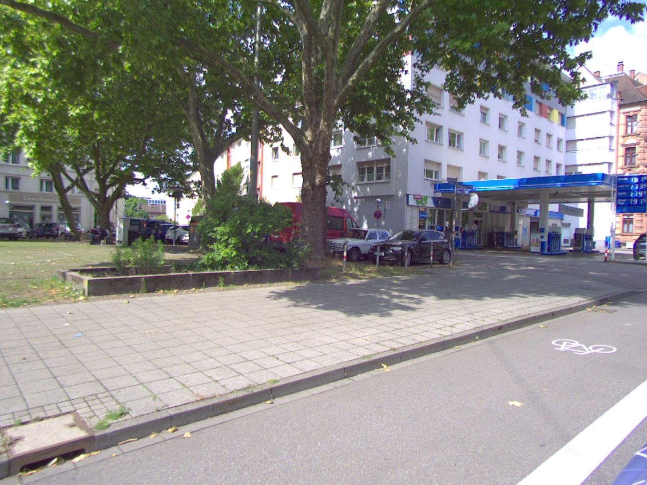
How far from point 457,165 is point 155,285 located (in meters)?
32.7

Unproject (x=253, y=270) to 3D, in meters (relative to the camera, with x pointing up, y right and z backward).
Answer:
(-0.61, -1.62, -10.10)

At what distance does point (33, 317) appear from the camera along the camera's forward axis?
19.5 feet

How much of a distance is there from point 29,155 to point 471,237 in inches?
1225

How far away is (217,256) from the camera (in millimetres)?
10288

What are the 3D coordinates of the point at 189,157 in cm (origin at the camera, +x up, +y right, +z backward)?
(651, -1064, -3440)

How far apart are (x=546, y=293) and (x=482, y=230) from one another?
3060 centimetres

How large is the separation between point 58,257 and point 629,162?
56.6 m

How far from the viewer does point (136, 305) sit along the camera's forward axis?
708cm

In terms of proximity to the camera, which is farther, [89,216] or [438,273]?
[89,216]

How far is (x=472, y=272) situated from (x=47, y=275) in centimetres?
1262

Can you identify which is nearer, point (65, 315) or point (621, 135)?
point (65, 315)

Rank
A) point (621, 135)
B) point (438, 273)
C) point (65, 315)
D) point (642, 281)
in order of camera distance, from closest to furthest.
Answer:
point (65, 315) < point (438, 273) < point (642, 281) < point (621, 135)

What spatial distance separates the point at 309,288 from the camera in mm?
9885

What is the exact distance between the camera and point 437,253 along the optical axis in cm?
1834

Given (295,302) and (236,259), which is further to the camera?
(236,259)

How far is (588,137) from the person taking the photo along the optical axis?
52.2 metres

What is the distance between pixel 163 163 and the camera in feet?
114

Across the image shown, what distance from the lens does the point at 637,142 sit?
164 feet

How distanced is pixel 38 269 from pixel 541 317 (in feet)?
37.9

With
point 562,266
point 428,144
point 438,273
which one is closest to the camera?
point 438,273

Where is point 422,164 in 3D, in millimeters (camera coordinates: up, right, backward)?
(5570, 7333, -33100)

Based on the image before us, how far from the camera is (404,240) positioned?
57.1 ft
